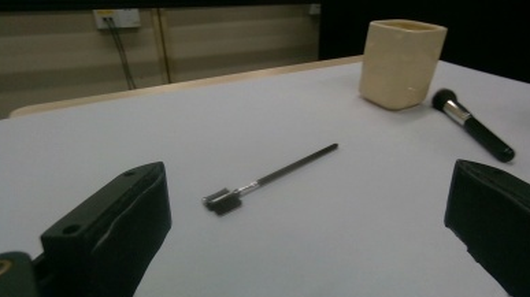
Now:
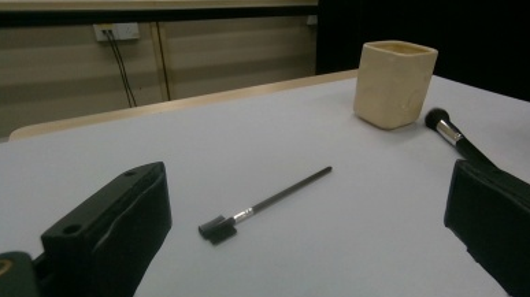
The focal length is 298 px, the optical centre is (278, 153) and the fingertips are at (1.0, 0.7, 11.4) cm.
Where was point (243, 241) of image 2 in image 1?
[248, 213]
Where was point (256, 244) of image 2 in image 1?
[262, 217]
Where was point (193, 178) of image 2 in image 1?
[196, 154]
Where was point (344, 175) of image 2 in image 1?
[350, 153]
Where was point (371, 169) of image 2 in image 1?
[378, 147]
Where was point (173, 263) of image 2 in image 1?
[177, 233]
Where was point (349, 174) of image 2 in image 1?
[356, 151]
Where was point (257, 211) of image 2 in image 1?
[262, 185]
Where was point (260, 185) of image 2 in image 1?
[265, 160]
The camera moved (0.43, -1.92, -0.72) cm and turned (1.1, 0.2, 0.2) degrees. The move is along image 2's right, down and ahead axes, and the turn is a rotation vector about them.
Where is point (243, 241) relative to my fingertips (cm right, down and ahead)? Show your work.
In image 1: (248, 213)
Lens distortion: small
Without the rotation = (248, 213) rotated by (-1.1, -0.2, -0.2) degrees = (247, 219)
Shift in y = 219 - 241 = -22 px
Pixels from centre = 219 - 153 = 66 px
Depth = (focal length × move down - pixels from centre × move ahead) / shift = (298 × (-1.92) - 66 × (-0.72)) / (-22) = (-572.16 - (-47.52)) / (-22) = -524.64 / (-22) = 23.8 cm
Right of the camera = (x - centre x) × depth / focal length = (243 - 278) × 23.8 / 298 = -2.8 cm
Down from the camera = (y - centre y) × depth / focal length = (241 - 153) × 23.8 / 298 = 7.0 cm
From the fingertips = (right, down, depth) - fingertips = (-2.8, 7.0, 23.8) - (1.0, 0.7, 11.4) = (-3.8, 6.3, 12.4) cm
Is that point where the fingertips would close? no
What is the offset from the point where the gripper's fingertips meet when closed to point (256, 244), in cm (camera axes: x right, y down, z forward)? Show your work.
In image 1: (262, 217)
Lens distortion: small
Without the rotation = (262, 217) rotated by (-1.1, -0.2, -0.2) degrees = (261, 223)
Shift in y = 223 - 244 = -21 px
Pixels from centre = 223 - 153 = 70 px
Depth = (focal length × move down - pixels from centre × move ahead) / shift = (298 × (-1.92) - 70 × (-0.72)) / (-21) = (-572.16 - (-50.4)) / (-21) = -521.76 / (-21) = 24.8 cm
Right of the camera = (x - centre x) × depth / focal length = (256 - 278) × 24.8 / 298 = -1.8 cm
Down from the camera = (y - centre y) × depth / focal length = (244 - 153) × 24.8 / 298 = 7.6 cm
From the fingertips = (right, down, depth) - fingertips = (-1.8, 7.6, 24.8) - (1.0, 0.7, 11.4) = (-2.8, 6.9, 13.4) cm
Is that point where the fingertips would close? no
